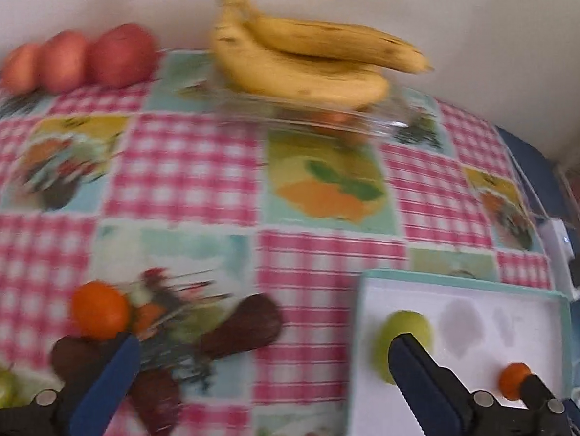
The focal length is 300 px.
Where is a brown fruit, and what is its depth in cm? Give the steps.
Location: (255, 324)
Endpoints: (228, 316), (256, 348)
Size in pixels = √((256 - 228)² + (348 - 316)²) = 43 px
Physical size ≈ 2.5 cm
Distance = focal length × physical size / size in pixels = 300 × 2.5 / 43 = 17.4 cm
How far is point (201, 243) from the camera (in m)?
0.211
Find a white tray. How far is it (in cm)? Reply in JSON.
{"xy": [489, 326], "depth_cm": 21.1}
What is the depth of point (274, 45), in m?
0.218
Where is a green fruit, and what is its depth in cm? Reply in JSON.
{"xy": [404, 321], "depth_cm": 16.7}
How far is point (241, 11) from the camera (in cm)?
19.5
